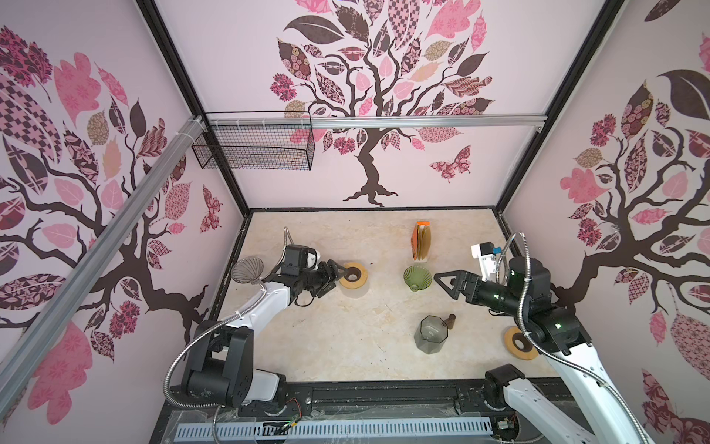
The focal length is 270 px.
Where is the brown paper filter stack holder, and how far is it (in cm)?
(421, 238), 103.2 cm
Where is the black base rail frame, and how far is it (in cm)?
(388, 400), 76.6 cm
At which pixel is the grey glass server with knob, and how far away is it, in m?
(432, 334), 0.917 m
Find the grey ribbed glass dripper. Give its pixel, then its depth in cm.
(245, 271), 96.8 cm
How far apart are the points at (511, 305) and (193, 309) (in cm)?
94.3
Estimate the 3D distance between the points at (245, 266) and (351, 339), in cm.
46.0
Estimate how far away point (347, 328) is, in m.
0.890
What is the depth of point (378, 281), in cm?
99.4
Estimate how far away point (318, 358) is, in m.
0.829
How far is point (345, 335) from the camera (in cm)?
87.7
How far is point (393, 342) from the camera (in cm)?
86.1
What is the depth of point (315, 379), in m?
0.793
